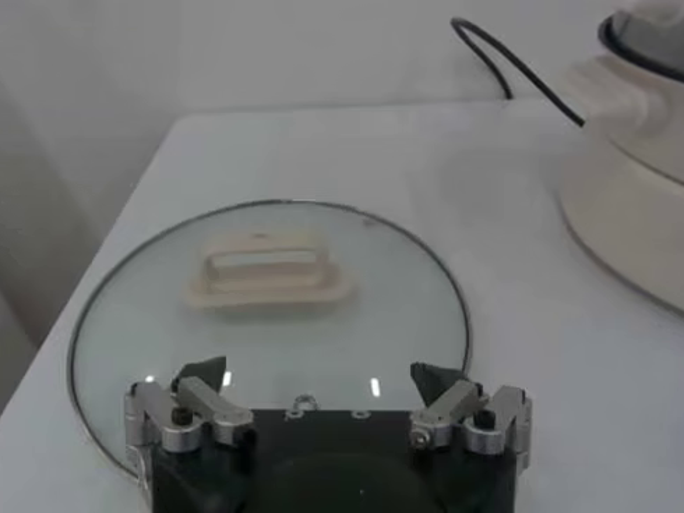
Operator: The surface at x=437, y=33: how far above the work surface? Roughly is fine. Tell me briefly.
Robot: It's 88mm up.
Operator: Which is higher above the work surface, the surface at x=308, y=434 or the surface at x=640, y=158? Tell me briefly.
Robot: The surface at x=308, y=434 is higher.
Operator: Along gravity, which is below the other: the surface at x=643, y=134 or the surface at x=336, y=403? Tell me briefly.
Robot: It's the surface at x=336, y=403.
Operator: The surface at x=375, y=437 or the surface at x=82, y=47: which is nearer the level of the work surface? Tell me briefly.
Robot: It's the surface at x=82, y=47.
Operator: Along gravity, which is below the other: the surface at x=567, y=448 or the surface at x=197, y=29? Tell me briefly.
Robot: The surface at x=567, y=448 is lower.
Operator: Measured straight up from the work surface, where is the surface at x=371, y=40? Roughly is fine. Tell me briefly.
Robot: Its height is 83mm.
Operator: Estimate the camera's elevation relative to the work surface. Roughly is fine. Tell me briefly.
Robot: It's 251mm up.
